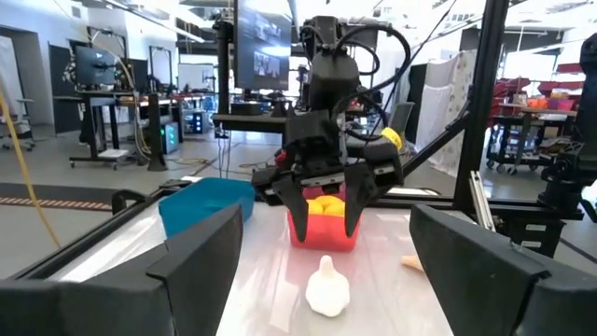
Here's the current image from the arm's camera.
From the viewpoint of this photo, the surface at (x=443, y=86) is 4.12 m away.
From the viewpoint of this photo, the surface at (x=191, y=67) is 4.61 m away.
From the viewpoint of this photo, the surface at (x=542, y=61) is 4.46 m away.
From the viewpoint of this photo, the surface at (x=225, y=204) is 0.68 m away.
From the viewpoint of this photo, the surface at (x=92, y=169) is 3.54 m away.
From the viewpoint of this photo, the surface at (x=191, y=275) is 0.07 m away.
